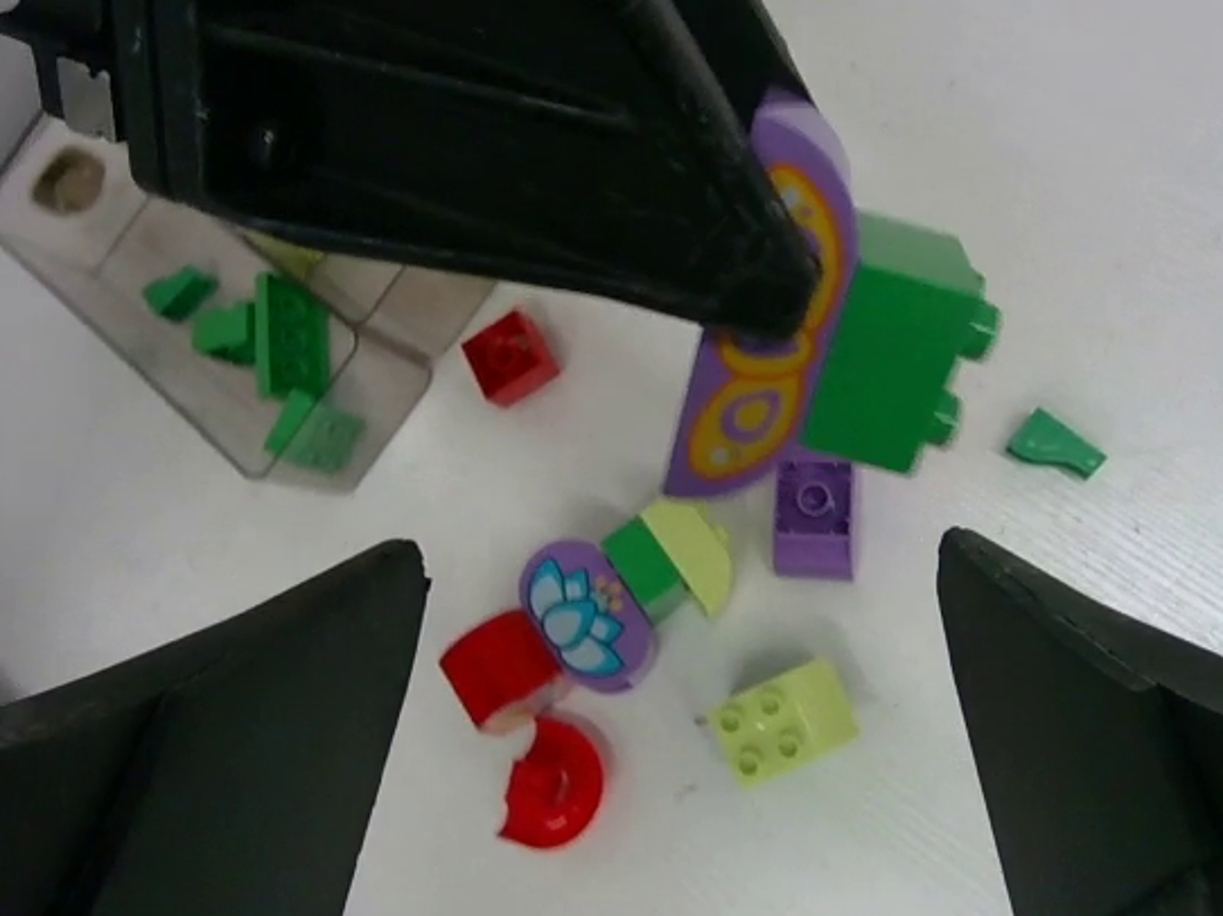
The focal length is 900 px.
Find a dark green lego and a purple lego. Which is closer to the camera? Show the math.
Dark green lego: at (919, 314), depth ~ 13.0 cm
Purple lego: at (813, 535), depth ~ 34.6 cm
Compare the depths: 13.0 < 34.6
Closer: dark green lego
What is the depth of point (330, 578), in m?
0.121
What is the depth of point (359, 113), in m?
0.116
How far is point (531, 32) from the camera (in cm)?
10.8
